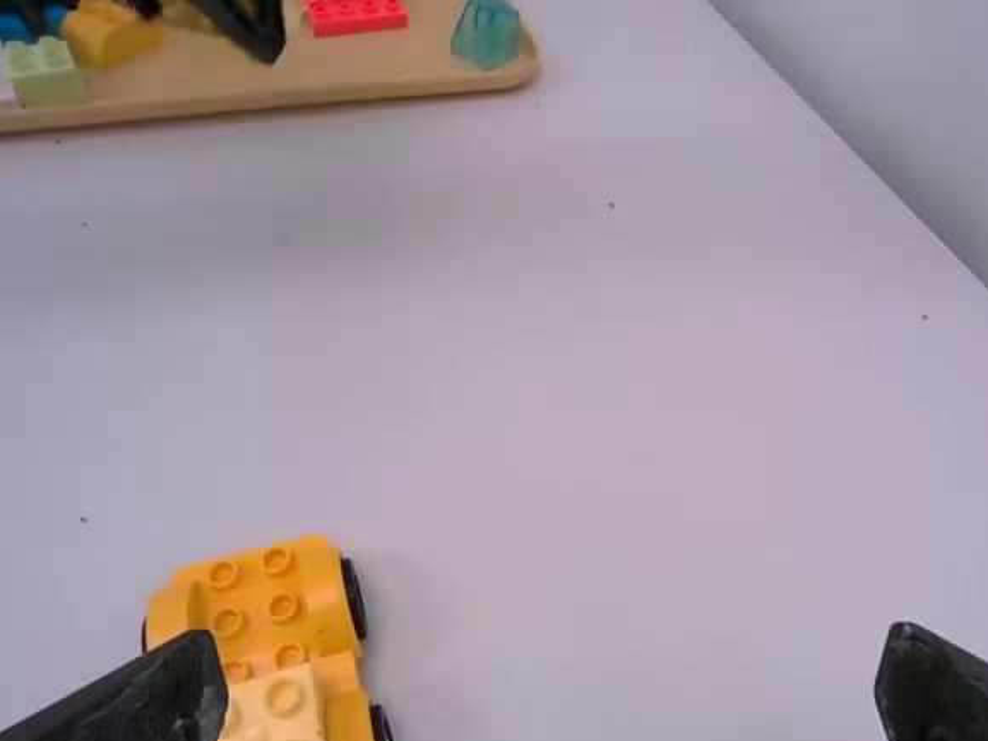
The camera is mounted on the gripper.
Lining up the fingers on the lighter yellow block @ (278, 736) means moving them 69 millimetres left and 72 millimetres down.
The z-distance from the camera to the lighter yellow block @ (278, 736) is 168 millimetres.
